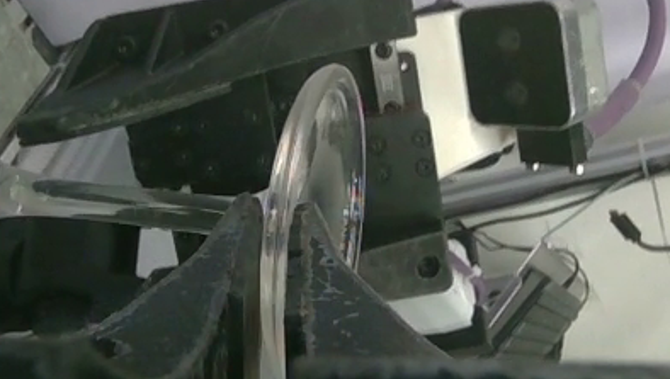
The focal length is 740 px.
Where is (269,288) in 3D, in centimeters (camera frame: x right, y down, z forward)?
(-0.9, 1.3, 10.0)

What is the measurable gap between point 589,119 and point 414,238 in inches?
2.78

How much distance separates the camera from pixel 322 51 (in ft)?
0.692

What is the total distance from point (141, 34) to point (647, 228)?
0.568 meters

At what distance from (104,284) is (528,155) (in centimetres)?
31.0

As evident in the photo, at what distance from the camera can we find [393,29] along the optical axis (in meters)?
0.221

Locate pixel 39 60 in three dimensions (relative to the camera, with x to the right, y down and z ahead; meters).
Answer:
(-0.276, -0.121, 0.668)

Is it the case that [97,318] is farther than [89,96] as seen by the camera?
Yes

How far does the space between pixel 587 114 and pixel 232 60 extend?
0.122m

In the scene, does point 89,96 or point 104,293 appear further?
point 104,293

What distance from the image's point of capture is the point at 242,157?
0.240m

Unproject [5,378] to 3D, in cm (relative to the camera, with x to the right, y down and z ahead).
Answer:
(-1.5, 0.8, 3.4)

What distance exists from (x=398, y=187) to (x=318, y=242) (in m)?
0.136

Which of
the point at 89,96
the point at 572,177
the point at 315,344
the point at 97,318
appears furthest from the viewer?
the point at 572,177

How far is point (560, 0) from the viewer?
0.759ft

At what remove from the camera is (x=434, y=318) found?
0.838 ft

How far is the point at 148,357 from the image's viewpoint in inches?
2.87

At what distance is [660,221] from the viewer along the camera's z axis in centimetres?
67.7

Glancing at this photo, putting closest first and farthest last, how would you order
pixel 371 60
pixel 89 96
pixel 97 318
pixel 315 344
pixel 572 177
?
pixel 315 344, pixel 89 96, pixel 371 60, pixel 97 318, pixel 572 177

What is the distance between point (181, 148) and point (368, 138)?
0.203ft

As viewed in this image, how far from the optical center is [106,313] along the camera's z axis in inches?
18.20

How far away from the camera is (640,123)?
776 millimetres

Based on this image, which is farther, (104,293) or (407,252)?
(104,293)
